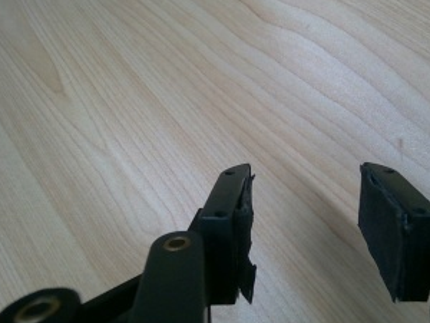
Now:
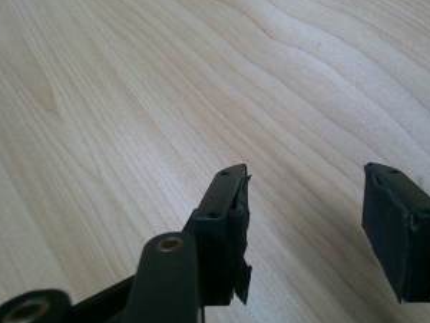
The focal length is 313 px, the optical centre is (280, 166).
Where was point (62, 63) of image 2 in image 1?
[68, 48]
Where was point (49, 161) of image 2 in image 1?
[57, 137]
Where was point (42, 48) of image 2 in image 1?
[48, 34]
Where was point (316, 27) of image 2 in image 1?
[305, 11]
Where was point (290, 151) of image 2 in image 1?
[283, 121]
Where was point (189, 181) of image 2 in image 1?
[191, 150]
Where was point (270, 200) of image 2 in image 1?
[266, 164]
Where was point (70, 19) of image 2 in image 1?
[75, 8]
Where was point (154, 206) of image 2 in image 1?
[158, 174]
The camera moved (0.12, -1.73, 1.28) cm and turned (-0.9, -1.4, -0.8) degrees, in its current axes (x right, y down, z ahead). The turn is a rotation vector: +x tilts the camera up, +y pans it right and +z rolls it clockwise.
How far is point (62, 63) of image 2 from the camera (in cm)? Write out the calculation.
In image 1: (68, 48)
Lens distortion: small
Corrected for the turn = (68, 48) rotated by (0.9, 1.4, 0.8) degrees = (79, 41)
Shift in y = 41 − 63 = -22 px
Pixels from centre = 41 − 166 = -125 px
Depth = (focal length × move down − pixels from centre × move ahead) ÷ shift = (313 × (-1.73) − (-125) × 1.28) ÷ (-22) = (-541.49 − (-160)) ÷ (-22) = -381.49 ÷ (-22) = 17.3 cm
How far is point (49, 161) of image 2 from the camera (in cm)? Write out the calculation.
In image 1: (57, 137)
Lens distortion: small
Corrected for the turn = (57, 137) rotated by (0.9, 1.4, 0.8) degrees = (68, 130)
Shift in y = 130 − 161 = -31 px
Pixels from centre = 130 − 166 = -36 px
Depth = (focal length × move down − pixels from centre × move ahead) ÷ shift = (313 × (-1.73) − (-36) × 1.28) ÷ (-31) = (-541.49 − (-46.08)) ÷ (-31) = -495.41 ÷ (-31) = 16.0 cm
